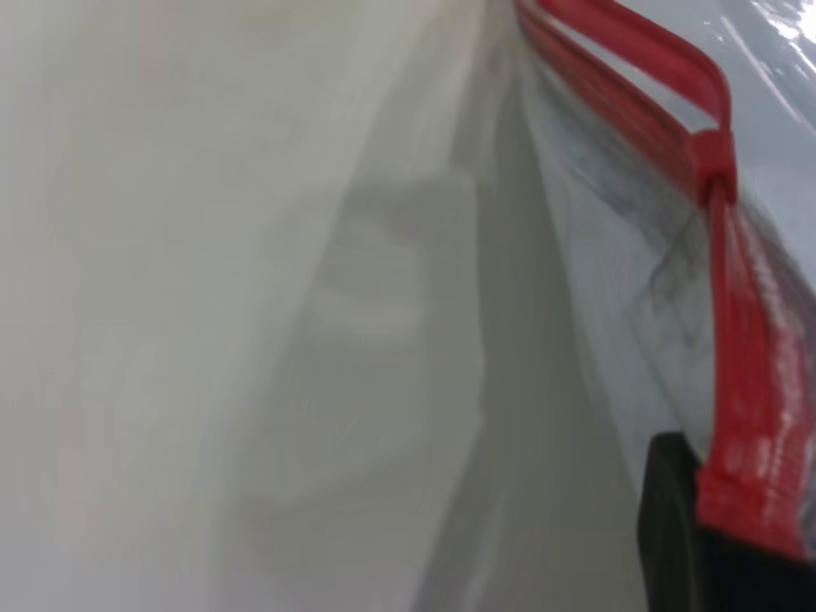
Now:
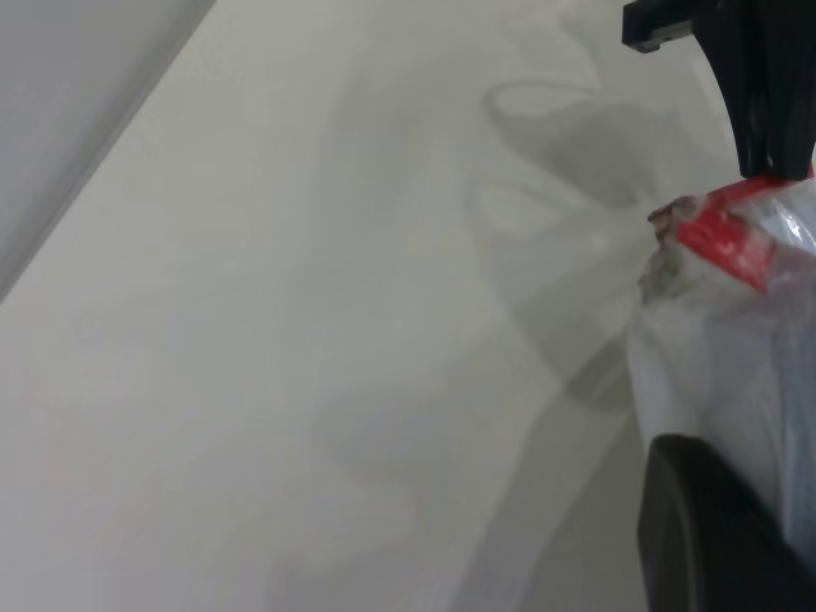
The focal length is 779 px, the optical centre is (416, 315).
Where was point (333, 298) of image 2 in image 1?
[237, 51]
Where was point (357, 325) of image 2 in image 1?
[269, 94]
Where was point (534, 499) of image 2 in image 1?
[500, 363]
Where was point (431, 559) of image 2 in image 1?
[342, 439]
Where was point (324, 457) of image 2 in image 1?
[199, 282]
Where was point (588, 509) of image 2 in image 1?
[574, 382]
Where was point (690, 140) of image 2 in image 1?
out of view
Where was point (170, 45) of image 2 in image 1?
out of view
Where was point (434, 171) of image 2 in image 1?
out of view
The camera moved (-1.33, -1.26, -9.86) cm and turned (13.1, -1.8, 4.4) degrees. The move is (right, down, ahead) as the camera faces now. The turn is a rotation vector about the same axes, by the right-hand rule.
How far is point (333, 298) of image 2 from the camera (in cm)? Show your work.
Match in image 1: (237, 51)
Lens distortion: small
With the camera's turn undone = (237, 51) rotated by (-13.1, 1.8, -4.4) degrees = (258, 252)
Parallax in x = 258 - 333 = -75 px
Pixels from centre = 258 - 416 = -158 px
Depth = (focal length * move right - pixels from centre * move ahead) / parallax = (779 * (-1.33) - (-158) * (-9.86)) / (-75) = (-1036.07 - 1557.88) / (-75) = -2593.95 / (-75) = 34.6 cm
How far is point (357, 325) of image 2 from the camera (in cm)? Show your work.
Match in image 1: (269, 94)
Lens distortion: small
With the camera's turn undone = (269, 94) rotated by (-13.1, 1.8, -4.4) degrees = (290, 289)
Parallax in x = 290 - 357 = -67 px
Pixels from centre = 290 - 416 = -126 px
Depth = (focal length * move right - pixels from centre * move ahead) / parallax = (779 * (-1.33) - (-126) * (-9.86)) / (-67) = (-1036.07 - 1242.36) / (-67) = -2278.43 / (-67) = 34.0 cm
